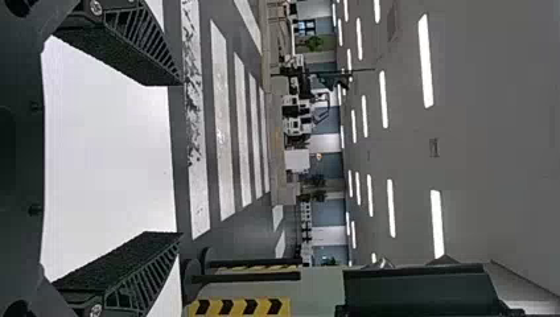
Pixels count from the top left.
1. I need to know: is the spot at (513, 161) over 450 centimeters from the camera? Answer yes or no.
No.
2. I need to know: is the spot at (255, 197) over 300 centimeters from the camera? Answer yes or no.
Yes.
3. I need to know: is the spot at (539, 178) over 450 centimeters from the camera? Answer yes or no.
No.
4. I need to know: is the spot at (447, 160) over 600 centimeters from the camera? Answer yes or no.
No.
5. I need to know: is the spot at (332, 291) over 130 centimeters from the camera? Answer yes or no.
Yes.
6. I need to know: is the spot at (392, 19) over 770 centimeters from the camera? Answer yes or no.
No.
